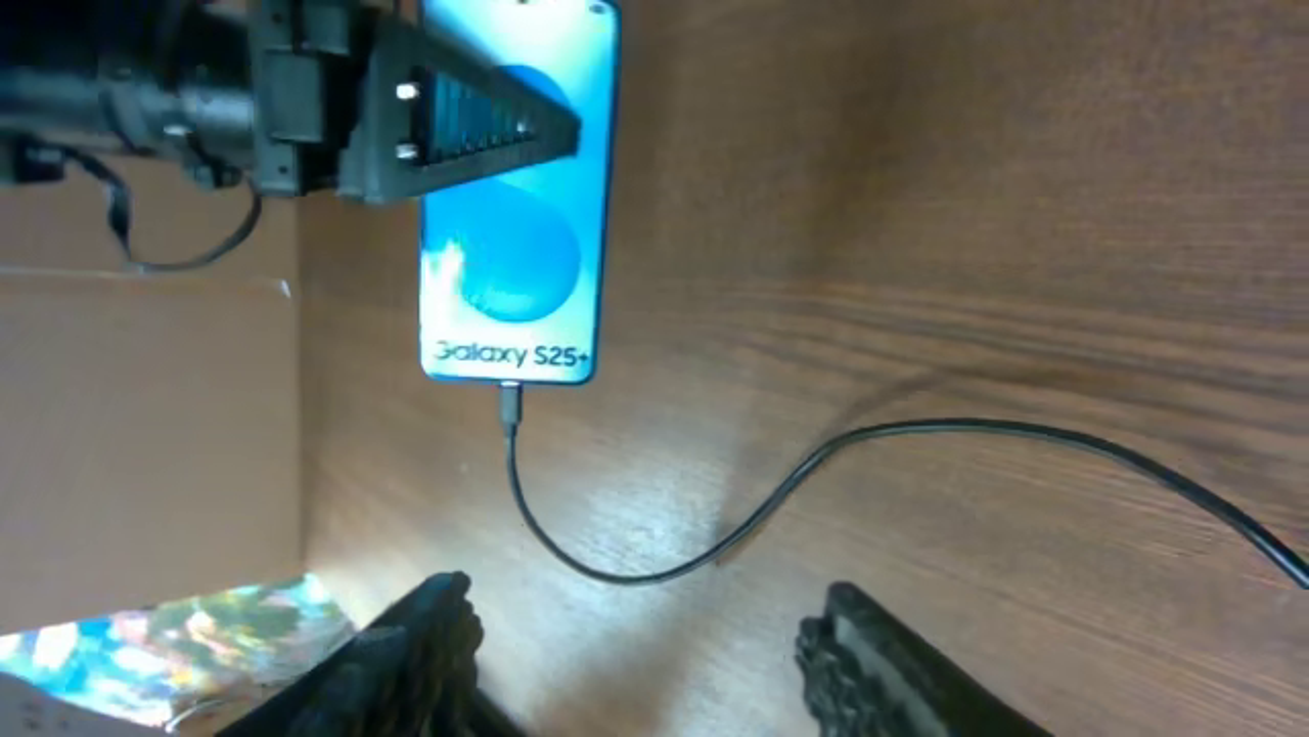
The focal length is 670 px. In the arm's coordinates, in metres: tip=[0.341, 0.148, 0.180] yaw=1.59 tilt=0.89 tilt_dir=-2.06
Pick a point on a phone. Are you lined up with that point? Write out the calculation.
Phone: at (512, 273)
Going straight down, the gripper lands at: (1060, 456)
Offset right in the image ≈ -0.149 m
Offset up in the image ≈ 0.063 m
Image right, in the arm's axes = (cos(yaw), sin(yaw)) = (cos(1.59), sin(1.59)) = (-0.019, 1.000)
Image up, in the arm's axes = (-sin(yaw), cos(yaw)) = (-1.000, -0.019)
Move = offset right × image right + offset up × image up = -0.149 × (-0.019, 1.000) + 0.063 × (-1.000, -0.019) = (-0.060, -0.150) m
Target = tip + move = (0.341, 0.148) + (-0.060, -0.150) = (0.281, -0.002) m
Distance to move = √((-0.060)² + (-0.150)²) = 0.162 m
Lined up (within 0.02 m)? 0.162 ≥ 0.02, so no
